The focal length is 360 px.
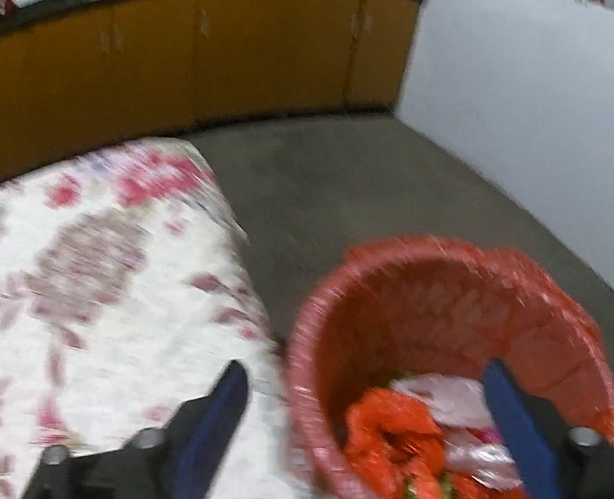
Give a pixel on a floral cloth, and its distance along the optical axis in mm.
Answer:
(76, 290), 263 mm

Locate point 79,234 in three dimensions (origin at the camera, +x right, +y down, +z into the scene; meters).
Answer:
(-0.235, -0.019, 0.315)

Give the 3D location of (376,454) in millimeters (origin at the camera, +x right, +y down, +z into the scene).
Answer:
(55, 176, 270)

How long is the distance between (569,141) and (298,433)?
145.1cm

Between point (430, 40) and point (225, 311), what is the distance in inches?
75.25

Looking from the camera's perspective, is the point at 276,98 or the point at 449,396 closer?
the point at 449,396

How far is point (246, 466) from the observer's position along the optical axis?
0.172 metres

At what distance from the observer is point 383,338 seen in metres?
0.364

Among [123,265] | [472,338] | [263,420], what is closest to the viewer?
[263,420]

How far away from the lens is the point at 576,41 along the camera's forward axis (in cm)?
91.5

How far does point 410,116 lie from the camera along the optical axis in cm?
192.2

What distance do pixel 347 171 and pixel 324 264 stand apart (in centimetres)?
56.7

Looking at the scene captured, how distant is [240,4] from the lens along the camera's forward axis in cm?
129.5

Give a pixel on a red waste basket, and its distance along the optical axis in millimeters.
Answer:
(564, 337), 271 millimeters

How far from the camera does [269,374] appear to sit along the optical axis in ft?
0.739

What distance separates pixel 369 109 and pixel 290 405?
6.705 feet

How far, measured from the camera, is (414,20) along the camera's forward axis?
5.364 feet

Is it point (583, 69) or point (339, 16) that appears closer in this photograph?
point (583, 69)

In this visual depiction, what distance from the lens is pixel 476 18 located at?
1309mm
